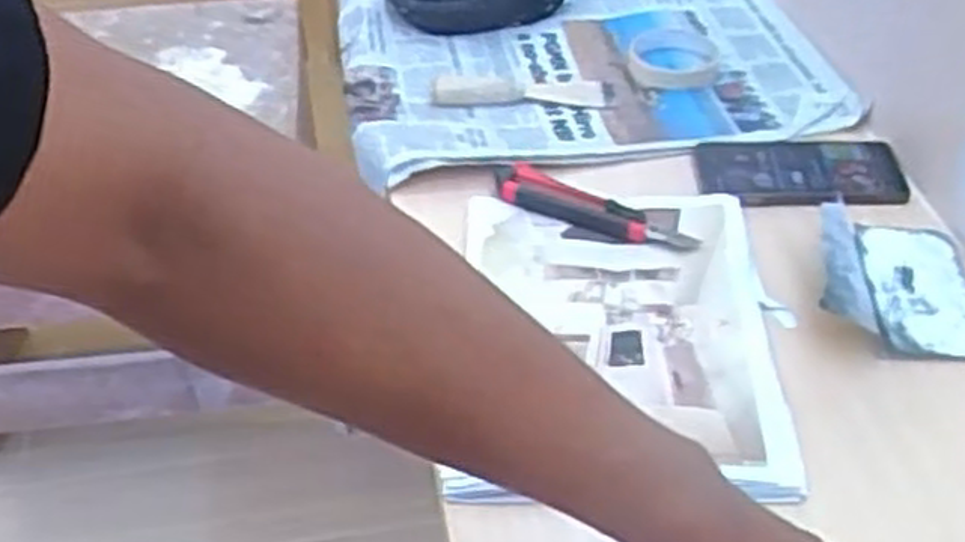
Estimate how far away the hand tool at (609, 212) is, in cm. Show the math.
Edge pixels: (496, 172), (691, 252)
Actual size parallel to the image plane ~ 16.3 cm
Size in pixels = sqrt((691 - 496)**2 + (252 - 172)**2) = 211 px
Focal length ~ 1070 px
Distance = focal length * actual size / size in pixels = 1070 * 16.3 / 211 = 82.7 cm
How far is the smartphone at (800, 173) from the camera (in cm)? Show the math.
Edge pixels: (695, 176), (904, 173)
Actual size parallel to the image plane ~ 16.9 cm
Size in pixels = sqrt((904 - 695)**2 + (176 - 173)**2) = 209 px
Distance = focal length * actual size / size in pixels = 1070 * 16.9 / 209 = 86.5 cm
